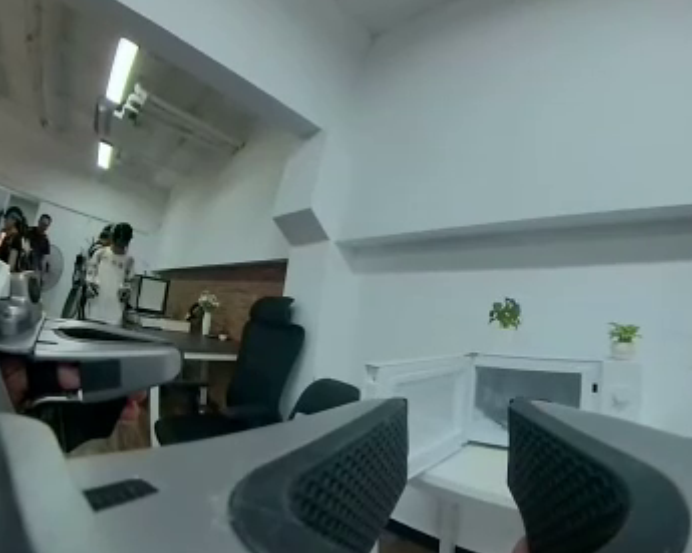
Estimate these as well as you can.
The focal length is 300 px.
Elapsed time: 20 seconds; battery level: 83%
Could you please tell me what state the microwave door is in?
It is wide open.

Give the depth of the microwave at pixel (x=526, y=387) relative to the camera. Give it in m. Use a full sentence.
The microwave at pixel (x=526, y=387) is at a depth of 0.86 metres.

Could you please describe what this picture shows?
A gripper's two dark textured fingers point towards a white microwave in an office-like room with white walls, black chairs, a desk and some people in the background.

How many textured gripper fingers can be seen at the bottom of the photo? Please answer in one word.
Two

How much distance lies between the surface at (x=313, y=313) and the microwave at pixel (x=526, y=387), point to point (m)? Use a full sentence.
The vector from the surface at (x=313, y=313) to the microwave at pixel (x=526, y=387) has a length of 1.14 metres.

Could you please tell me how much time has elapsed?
The elapsed time is 20 seconds.

